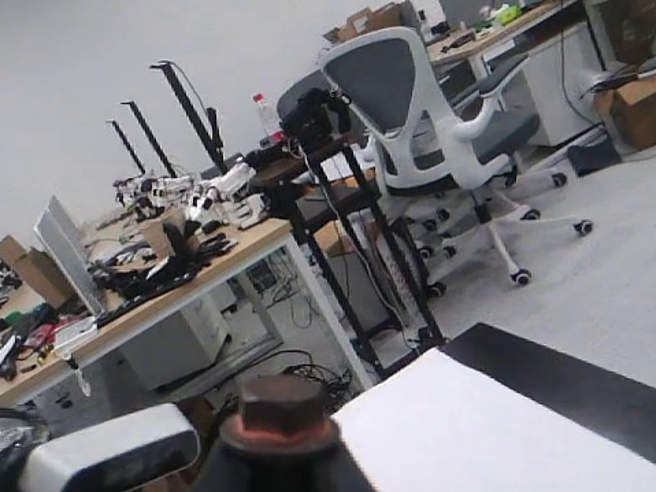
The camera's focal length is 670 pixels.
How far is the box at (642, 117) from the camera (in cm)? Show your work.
Actual size ≈ 30.3 cm
Opposite edges: (631, 83), (651, 145)
Size in the image = √((651 - 631)² + (145 - 83)²) = 65 px
Distance = focal length × actual size / size in the image = 670 × 30.3 / 65 = 312.3 cm
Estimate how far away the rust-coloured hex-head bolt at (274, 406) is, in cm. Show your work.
Actual size ≈ 1.3 cm
Opposite edges: (241, 406), (325, 406)
Size in the image = 325 - 241 = 84 px
Distance = focal length × actual size / size in the image = 670 × 1.3 / 84 = 10.4 cm
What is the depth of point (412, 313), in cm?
262.1
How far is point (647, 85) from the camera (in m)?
3.09
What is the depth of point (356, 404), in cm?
82.9
